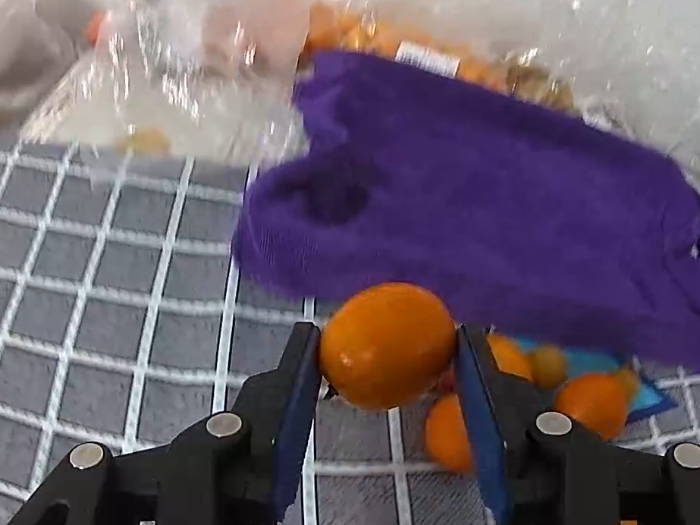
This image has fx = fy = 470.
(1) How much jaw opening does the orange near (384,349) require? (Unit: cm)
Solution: 3.3
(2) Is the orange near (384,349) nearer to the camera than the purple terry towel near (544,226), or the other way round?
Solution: orange
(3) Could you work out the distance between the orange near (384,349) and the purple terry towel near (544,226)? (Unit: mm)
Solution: 255
